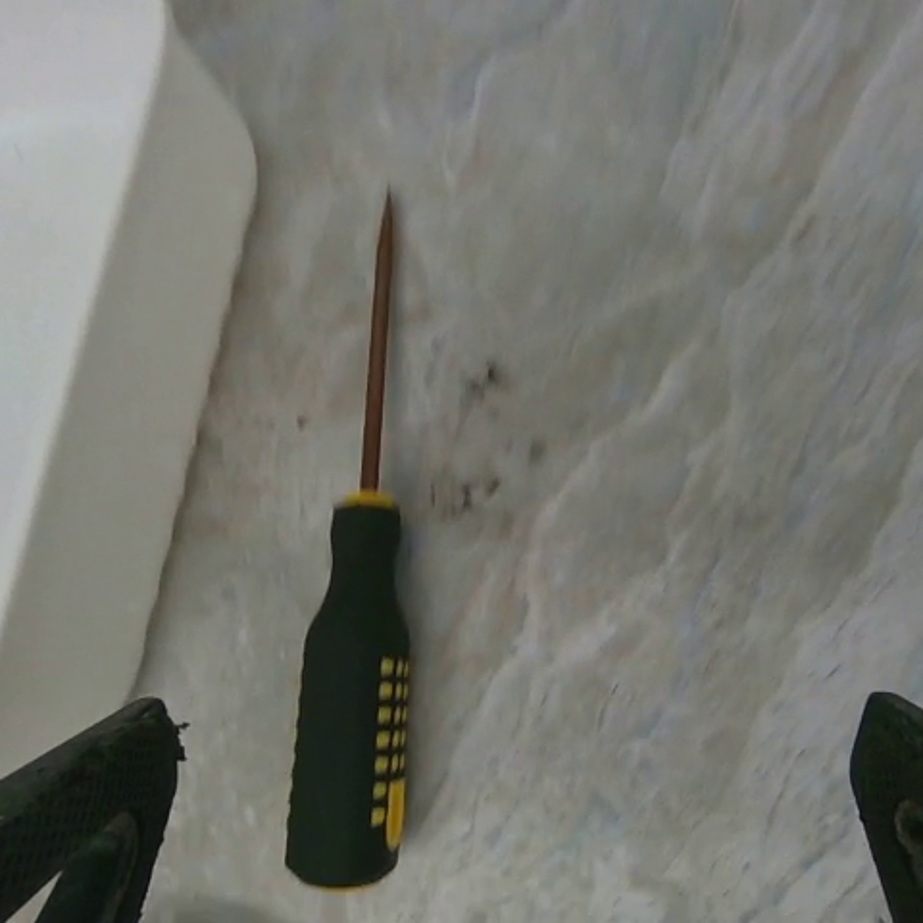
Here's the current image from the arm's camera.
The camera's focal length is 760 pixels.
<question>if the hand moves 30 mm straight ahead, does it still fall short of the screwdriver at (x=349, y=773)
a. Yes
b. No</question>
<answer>a</answer>
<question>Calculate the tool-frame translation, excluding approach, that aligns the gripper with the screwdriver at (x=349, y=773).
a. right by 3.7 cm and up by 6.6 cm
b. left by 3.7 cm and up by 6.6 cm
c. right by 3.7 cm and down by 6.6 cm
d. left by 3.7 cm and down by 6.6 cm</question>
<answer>d</answer>
